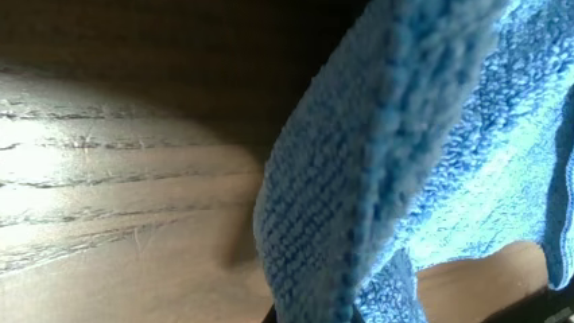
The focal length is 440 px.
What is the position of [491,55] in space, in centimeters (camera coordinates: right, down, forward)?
(5.9, -3.1, 12.3)

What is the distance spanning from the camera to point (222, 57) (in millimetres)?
85

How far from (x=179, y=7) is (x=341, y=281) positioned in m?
0.054

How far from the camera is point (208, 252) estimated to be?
12.4cm

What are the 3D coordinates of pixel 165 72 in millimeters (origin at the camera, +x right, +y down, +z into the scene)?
(-22, -17, 81)

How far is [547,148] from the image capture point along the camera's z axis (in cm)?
17.8

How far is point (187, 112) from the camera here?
90 millimetres

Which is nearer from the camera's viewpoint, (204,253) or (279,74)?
(279,74)

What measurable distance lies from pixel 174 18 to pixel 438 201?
0.107 m

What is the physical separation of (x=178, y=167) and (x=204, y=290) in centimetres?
5.3

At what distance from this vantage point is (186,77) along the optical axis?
8.4 cm

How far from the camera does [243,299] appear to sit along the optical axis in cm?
15.1

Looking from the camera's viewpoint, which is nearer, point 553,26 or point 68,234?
point 68,234

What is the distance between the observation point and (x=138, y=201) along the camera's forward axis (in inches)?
3.91

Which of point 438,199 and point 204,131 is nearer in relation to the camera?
point 204,131

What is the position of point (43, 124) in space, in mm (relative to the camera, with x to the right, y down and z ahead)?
(-42, -6, 78)

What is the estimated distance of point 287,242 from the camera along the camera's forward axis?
0.271 ft

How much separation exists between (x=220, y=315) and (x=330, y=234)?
9.0 centimetres

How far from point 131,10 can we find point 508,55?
102 millimetres

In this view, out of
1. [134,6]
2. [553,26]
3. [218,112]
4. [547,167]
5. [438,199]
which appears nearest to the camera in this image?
[134,6]

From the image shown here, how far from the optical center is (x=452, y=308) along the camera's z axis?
0.293 meters

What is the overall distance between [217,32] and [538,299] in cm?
43.5

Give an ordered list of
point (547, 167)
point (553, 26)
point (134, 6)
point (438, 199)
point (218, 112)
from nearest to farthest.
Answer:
point (134, 6)
point (218, 112)
point (553, 26)
point (438, 199)
point (547, 167)
